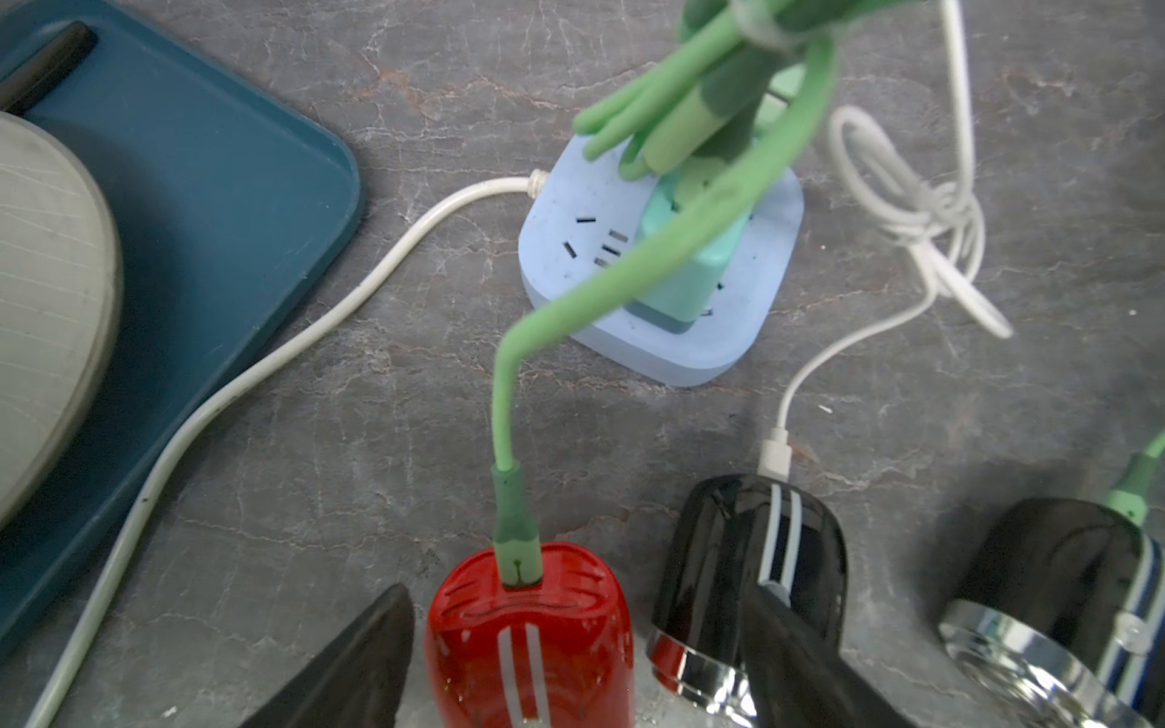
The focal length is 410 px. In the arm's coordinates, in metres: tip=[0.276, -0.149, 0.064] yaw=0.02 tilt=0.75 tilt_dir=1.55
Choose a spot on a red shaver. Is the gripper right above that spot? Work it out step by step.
Red shaver: pixel (528, 653)
Spot straight below the gripper: (578, 592)
Error right in the image ≈ -0.012 m
Error up in the image ≈ -0.013 m
Image right, in the arm's axes = (cos(yaw), sin(yaw)) = (cos(0.02), sin(0.02)) = (1.000, 0.020)
Image up, in the arm's axes = (-sin(yaw), cos(yaw)) = (-0.020, 1.000)
Move = error right · image right + error up · image up = -0.012 · (1.000, 0.020) + (-0.013) · (-0.020, 1.000) = (-0.012, -0.013) m
Goal = tip + move = (0.276, -0.149) + (-0.012, -0.013) = (0.264, -0.162) m
Length of the move = √((-0.012)² + (-0.013)²) = 0.018 m
Lined up (within 0.02 m)? 0.018 < 0.02, so yes
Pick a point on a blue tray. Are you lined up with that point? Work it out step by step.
Blue tray: pixel (228, 183)
Spot straight below the gripper: (578, 592)
Error right in the image ≈ -0.162 m
Error up in the image ≈ 0.153 m
Image right, in the arm's axes = (cos(yaw), sin(yaw)) = (cos(0.02), sin(0.02)) = (1.000, 0.020)
Image up, in the arm's axes = (-sin(yaw), cos(yaw)) = (-0.020, 1.000)
Move = error right · image right + error up · image up = -0.162 · (1.000, 0.020) + 0.153 · (-0.020, 1.000) = (-0.165, 0.150) m
Goal = tip + move = (0.276, -0.149) + (-0.165, 0.150) = (0.111, 0.001) m
Length of the move = √((-0.165)² + 0.150²) = 0.223 m
Lined up (within 0.02 m)? 0.223 ≥ 0.02, so no
